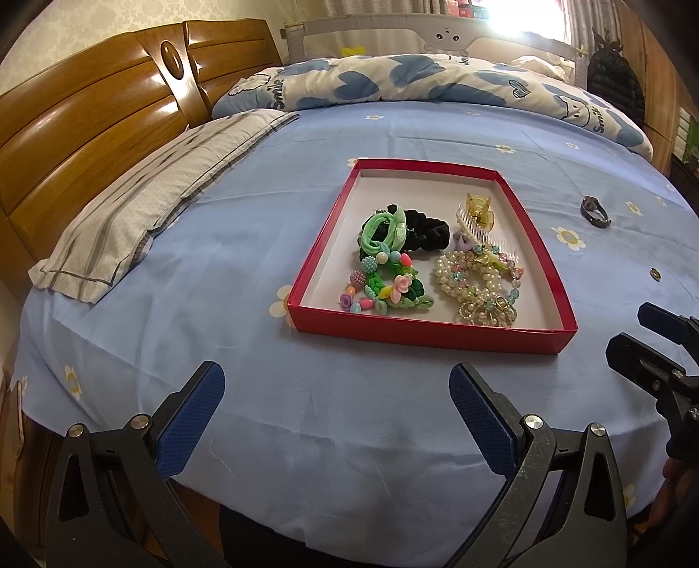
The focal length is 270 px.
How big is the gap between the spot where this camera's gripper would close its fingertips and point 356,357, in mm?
49

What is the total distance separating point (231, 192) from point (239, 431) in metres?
0.377

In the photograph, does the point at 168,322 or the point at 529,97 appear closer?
the point at 168,322

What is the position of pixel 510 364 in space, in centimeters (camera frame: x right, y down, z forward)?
(11.9, 5.3, 15.3)

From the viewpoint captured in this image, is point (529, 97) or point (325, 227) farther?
point (529, 97)

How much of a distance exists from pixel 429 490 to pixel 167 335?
0.776ft

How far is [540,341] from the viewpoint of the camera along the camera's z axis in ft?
0.467

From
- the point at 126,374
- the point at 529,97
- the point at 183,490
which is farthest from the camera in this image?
the point at 529,97

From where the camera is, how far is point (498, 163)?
37.9 cm

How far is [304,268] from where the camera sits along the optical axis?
20.5 centimetres

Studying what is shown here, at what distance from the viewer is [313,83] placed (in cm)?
70.6

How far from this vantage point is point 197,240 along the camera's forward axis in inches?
12.55

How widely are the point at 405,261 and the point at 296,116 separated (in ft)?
2.364

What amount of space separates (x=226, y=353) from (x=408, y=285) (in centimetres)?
14.6

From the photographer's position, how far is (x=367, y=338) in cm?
18.1

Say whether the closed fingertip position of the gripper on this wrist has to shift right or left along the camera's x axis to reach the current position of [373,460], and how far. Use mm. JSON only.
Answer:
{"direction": "right", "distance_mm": 21}

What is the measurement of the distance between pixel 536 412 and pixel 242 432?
19.2 centimetres

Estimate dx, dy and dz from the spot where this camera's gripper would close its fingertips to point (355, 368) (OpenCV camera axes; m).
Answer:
(0.012, 0.019, 0.040)

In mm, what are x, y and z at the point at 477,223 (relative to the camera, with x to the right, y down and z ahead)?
(140, -63, 238)

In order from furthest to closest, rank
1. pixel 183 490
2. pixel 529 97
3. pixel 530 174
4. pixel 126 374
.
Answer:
pixel 529 97 → pixel 530 174 → pixel 126 374 → pixel 183 490

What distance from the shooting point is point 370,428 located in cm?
14.3

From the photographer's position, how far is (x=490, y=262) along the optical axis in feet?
0.662

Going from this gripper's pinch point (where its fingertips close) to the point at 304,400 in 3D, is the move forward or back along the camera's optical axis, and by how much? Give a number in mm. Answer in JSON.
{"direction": "forward", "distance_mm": 30}

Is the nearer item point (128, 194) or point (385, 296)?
point (385, 296)

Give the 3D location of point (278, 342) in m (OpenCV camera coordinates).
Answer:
(-0.044, 0.041, 0.192)

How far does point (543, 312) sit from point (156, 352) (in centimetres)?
33.5

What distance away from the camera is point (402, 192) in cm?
33.2
